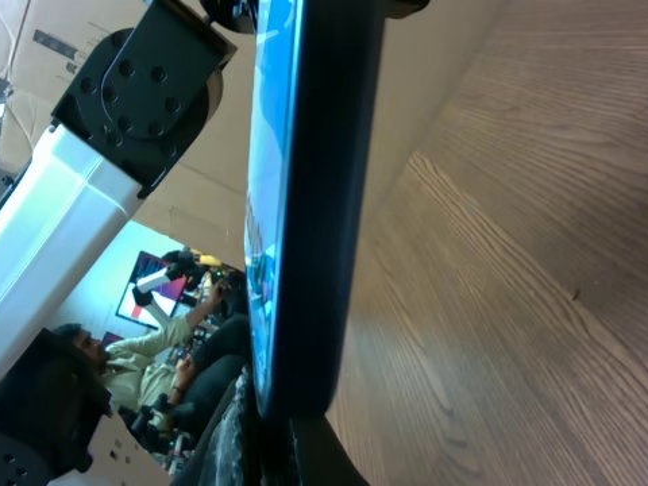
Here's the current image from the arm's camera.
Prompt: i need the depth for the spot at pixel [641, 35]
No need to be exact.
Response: Somewhere near 0.43 m.

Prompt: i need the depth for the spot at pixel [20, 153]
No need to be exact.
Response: Somewhere near 0.74 m.

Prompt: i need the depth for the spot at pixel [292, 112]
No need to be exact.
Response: Somewhere near 0.06 m.

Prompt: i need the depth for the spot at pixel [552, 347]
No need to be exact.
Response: Somewhere near 0.38 m.

